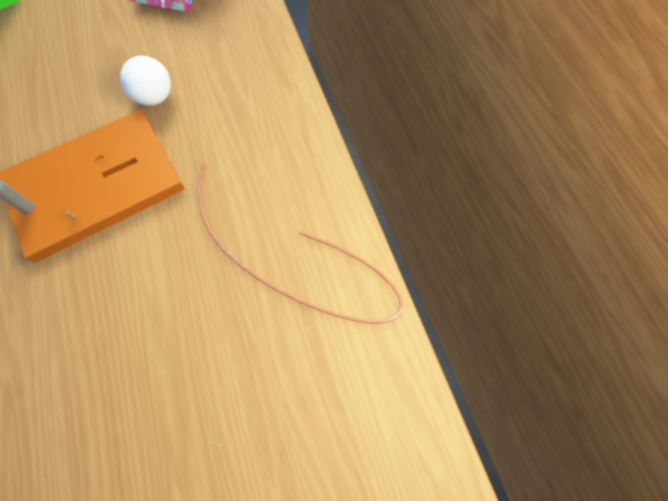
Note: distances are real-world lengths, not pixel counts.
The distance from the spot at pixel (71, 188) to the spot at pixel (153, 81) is 0.149 metres.
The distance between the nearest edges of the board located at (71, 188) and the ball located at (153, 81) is 0.006 metres.
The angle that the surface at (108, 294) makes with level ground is 0 degrees.
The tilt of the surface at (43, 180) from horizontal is 0 degrees.
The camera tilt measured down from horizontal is 68 degrees.
